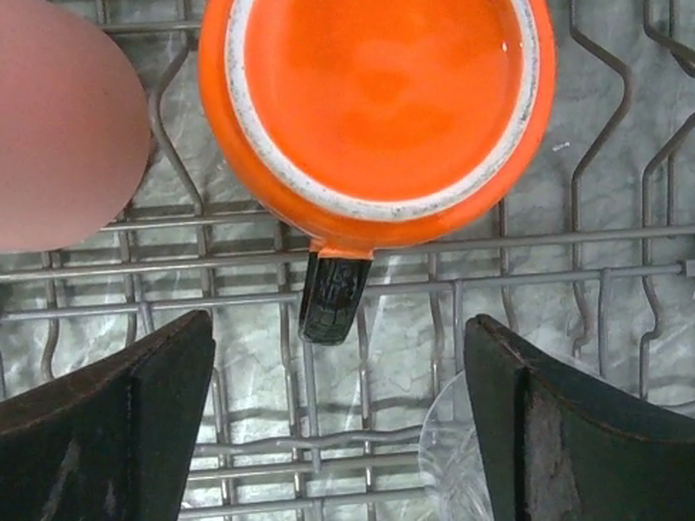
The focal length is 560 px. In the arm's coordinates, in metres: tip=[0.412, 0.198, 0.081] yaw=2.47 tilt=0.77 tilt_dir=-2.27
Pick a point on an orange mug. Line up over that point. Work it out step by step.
Orange mug: at (375, 61)
Where the gripper would land: (348, 321)
Gap right in the image ≈ 0.006 m
Gap up in the image ≈ 0.062 m
Image right, in the arm's axes = (cos(yaw), sin(yaw)) = (cos(2.47), sin(2.47)) = (-0.783, 0.622)
Image up, in the arm's axes = (-sin(yaw), cos(yaw)) = (-0.622, -0.783)
Move = gap right · image right + gap up · image up = 0.006 · (-0.783, 0.622) + 0.062 · (-0.622, -0.783) = (-0.043, -0.045) m
Target = tip + move = (0.412, 0.198) + (-0.043, -0.045) = (0.369, 0.153) m
Length of the move = √((-0.043)² + (-0.045)²) = 0.062 m
Lined up before the move (within 0.02 m)? 0.062 ≥ 0.02, so no
